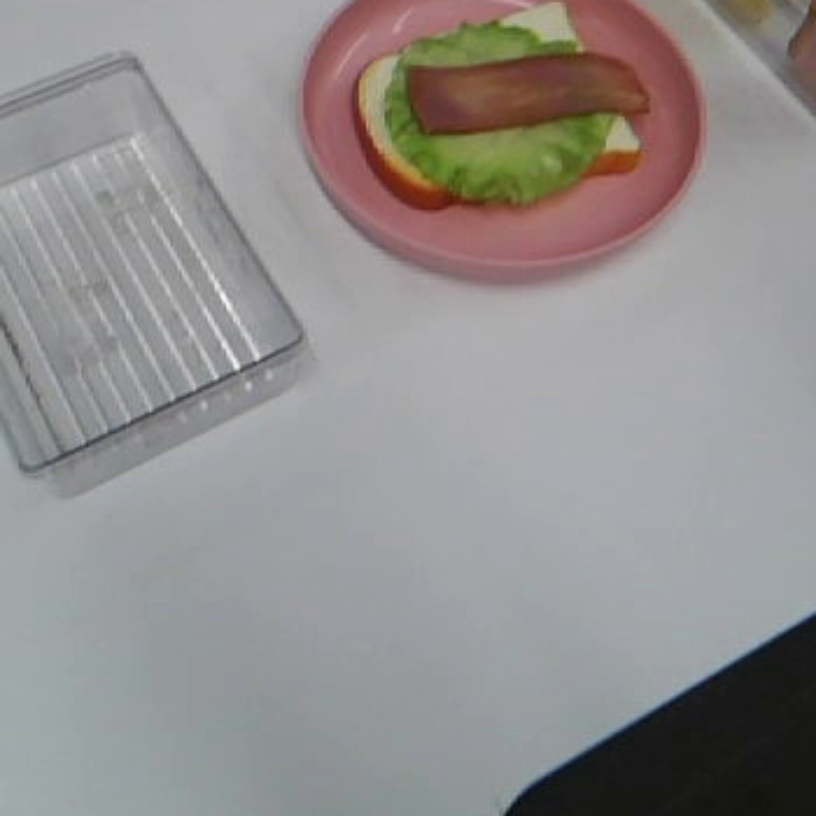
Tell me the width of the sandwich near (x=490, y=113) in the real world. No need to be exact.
6 inches
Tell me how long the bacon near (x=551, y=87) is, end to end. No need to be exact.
5 inches
